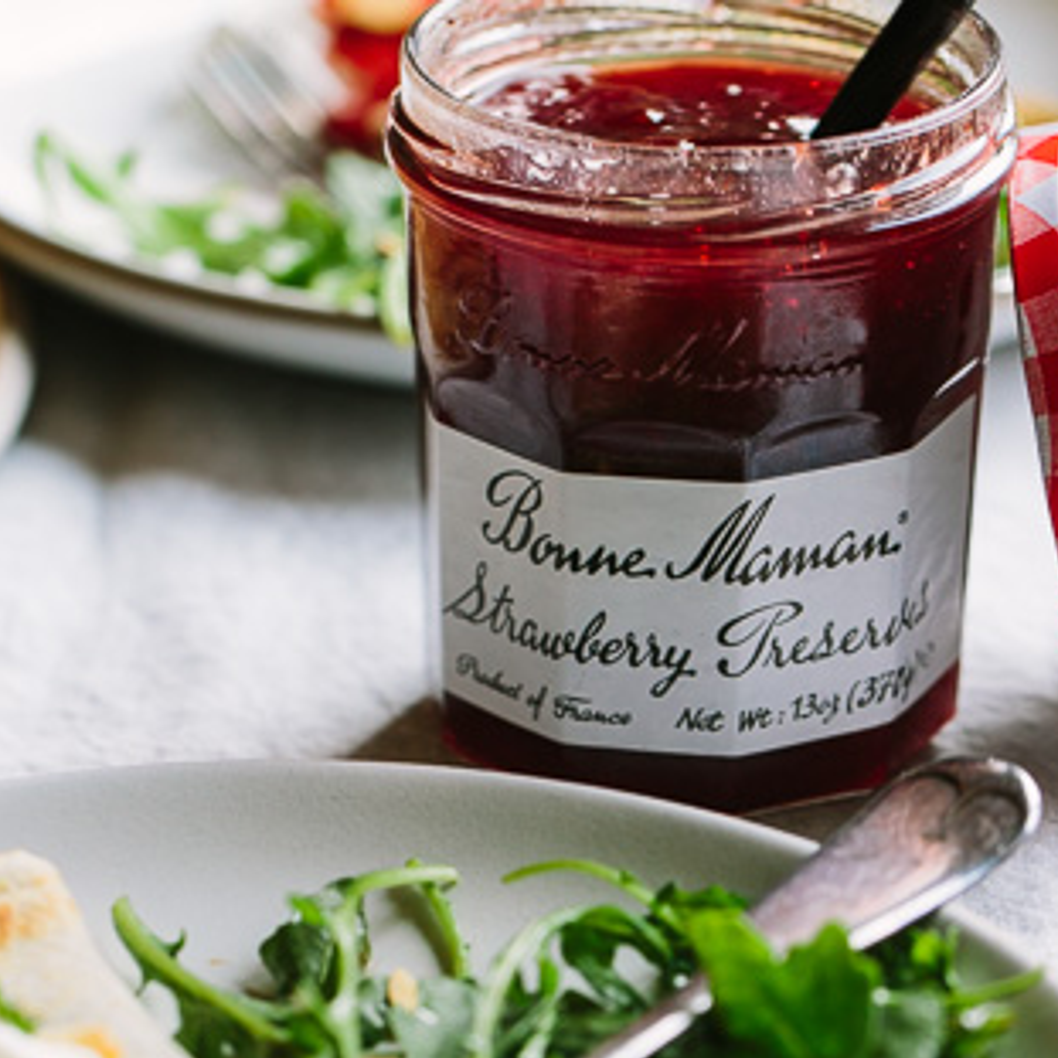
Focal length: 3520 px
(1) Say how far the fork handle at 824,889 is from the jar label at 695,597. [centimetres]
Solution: 5.1 centimeters
